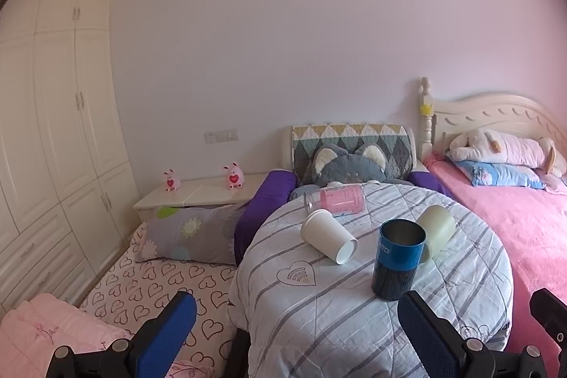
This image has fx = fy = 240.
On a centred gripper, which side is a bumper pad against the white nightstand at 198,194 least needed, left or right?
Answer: Right.
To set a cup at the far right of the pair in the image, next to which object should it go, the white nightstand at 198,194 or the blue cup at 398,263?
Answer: The blue cup.
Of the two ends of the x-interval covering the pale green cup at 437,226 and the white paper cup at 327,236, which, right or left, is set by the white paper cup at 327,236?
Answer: Left.
